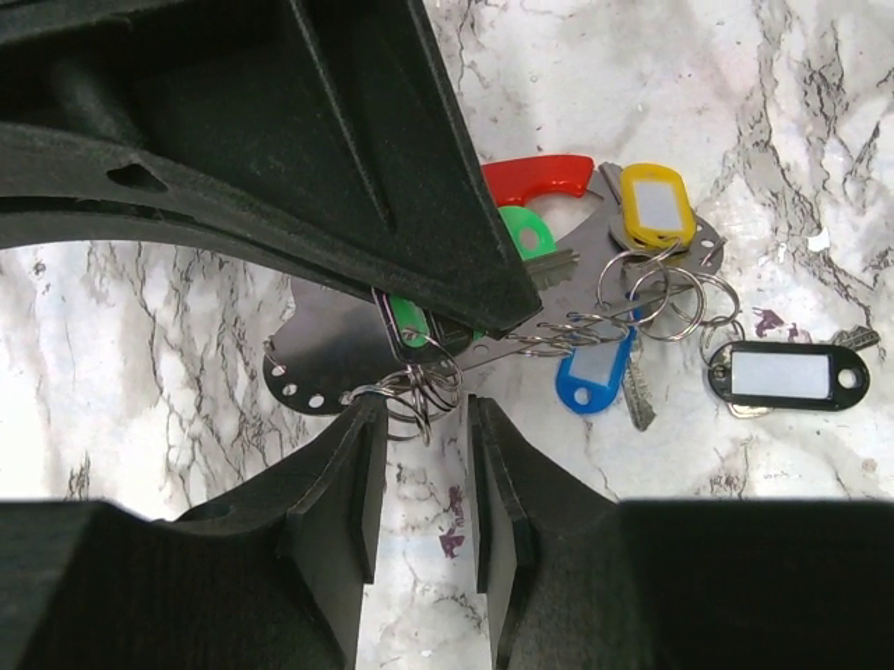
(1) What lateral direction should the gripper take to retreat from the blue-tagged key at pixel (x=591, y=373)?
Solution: Left.
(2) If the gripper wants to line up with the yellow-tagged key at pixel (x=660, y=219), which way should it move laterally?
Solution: Right.
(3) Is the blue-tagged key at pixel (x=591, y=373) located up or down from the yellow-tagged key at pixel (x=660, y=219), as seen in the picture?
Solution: Down.
